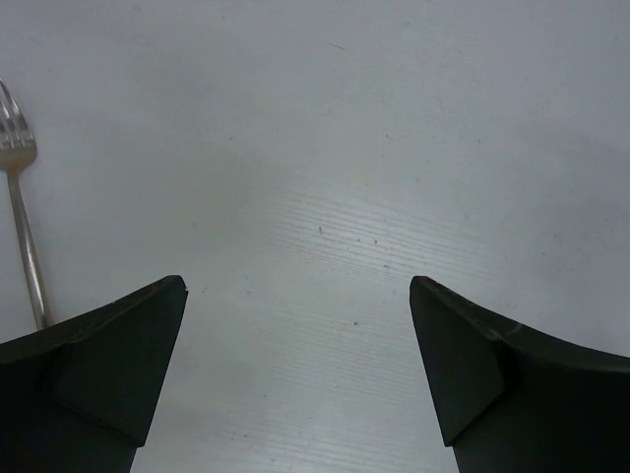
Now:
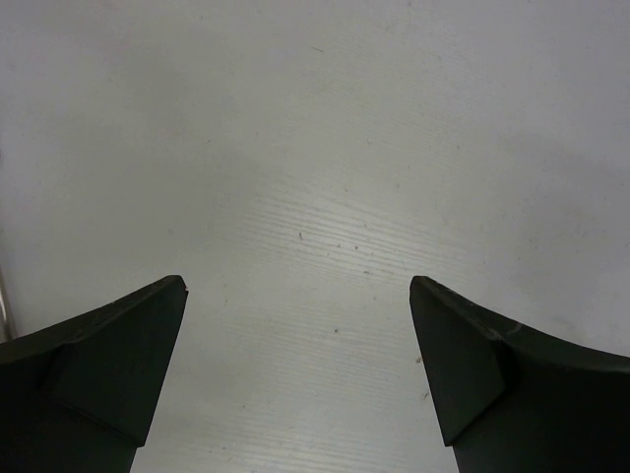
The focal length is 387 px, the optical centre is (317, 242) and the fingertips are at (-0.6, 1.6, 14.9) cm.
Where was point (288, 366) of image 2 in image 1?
[308, 357]
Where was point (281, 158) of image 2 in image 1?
[300, 153]
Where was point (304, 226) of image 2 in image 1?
[324, 220]
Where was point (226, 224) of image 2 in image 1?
[247, 218]
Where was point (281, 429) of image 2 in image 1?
[300, 419]
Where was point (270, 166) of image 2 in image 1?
[290, 161]
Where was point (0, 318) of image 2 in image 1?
[37, 308]
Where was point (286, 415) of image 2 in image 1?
[306, 405]
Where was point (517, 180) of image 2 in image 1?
[540, 174]
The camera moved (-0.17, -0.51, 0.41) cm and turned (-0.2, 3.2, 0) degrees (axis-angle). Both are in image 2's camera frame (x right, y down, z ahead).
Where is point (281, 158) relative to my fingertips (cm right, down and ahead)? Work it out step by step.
Match in image 1: (300, 153)
Lens distortion: small
Corrected for the turn = (300, 153) rotated by (0.2, -3.2, 0) degrees = (278, 151)
Shift in y = 151 - 158 = -7 px, too small to triangulate
Estimated depth ~ 27.7 cm
Right of the camera = (x - centre x) * depth / focal length = (281 - 317) * 27.7 / 387 = -2.6 cm
Down from the camera = (y - centre y) * depth / focal length = (158 - 242) * 27.7 / 387 = -6.0 cm
From the fingertips = (right, down, depth) - fingertips = (-2.6, -6.0, 27.7) - (-0.6, 1.6, 14.9) = (-2.0, -7.6, 12.8) cm
Between the fingers? no
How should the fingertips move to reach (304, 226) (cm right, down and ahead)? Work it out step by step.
Match in image 1: (324, 220)
Lens distortion: small
Corrected for the turn = (324, 220) rotated by (0.2, -3.2, 0) degrees = (302, 219)
Shift in y = 219 - 226 = -7 px, too small to triangulate
Estimated depth ~ 27.7 cm
Right of the camera = (x - centre x) * depth / focal length = (304 - 317) * 27.7 / 387 = -0.9 cm
Down from the camera = (y - centre y) * depth / focal length = (226 - 242) * 27.7 / 387 = -1.1 cm
From the fingertips = (right, down, depth) - fingertips = (-0.9, -1.1, 27.7) - (-0.6, 1.6, 14.9) = (-0.3, -2.7, 12.8) cm
Between the fingers? no
